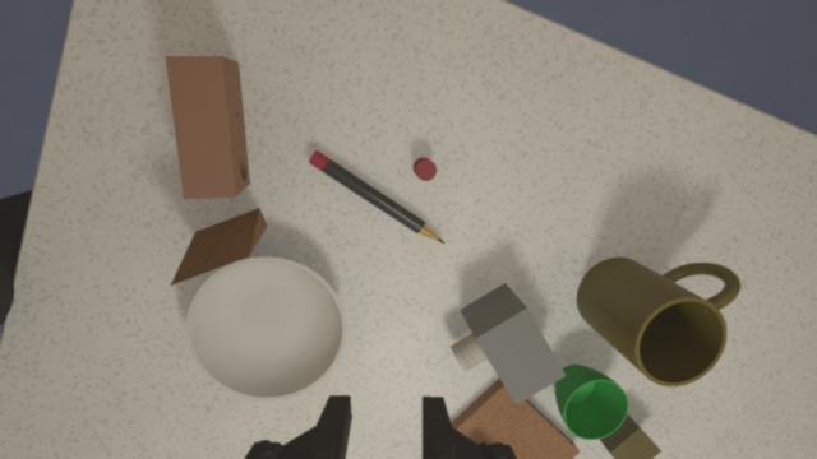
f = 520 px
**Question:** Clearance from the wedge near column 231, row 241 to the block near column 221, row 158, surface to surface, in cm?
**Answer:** 1.9

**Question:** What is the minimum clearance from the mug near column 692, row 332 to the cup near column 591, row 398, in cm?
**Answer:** 2.5

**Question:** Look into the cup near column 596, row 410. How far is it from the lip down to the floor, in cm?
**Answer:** 3.8

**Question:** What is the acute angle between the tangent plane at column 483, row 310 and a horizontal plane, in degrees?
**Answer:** 90

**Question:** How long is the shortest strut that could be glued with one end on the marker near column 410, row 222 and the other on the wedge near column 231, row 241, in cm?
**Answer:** 5.0

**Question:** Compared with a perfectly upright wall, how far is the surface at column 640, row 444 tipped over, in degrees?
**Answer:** 90

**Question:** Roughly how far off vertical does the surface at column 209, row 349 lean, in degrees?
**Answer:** 36

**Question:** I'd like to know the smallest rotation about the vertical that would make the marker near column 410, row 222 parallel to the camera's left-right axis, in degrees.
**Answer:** 35

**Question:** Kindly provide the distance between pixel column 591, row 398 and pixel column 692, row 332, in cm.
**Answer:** 10.9

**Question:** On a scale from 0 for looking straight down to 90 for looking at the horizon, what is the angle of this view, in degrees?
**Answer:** 16

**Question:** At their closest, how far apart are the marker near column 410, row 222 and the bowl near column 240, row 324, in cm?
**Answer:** 6.4

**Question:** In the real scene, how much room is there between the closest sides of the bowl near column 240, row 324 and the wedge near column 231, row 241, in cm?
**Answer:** 1.1

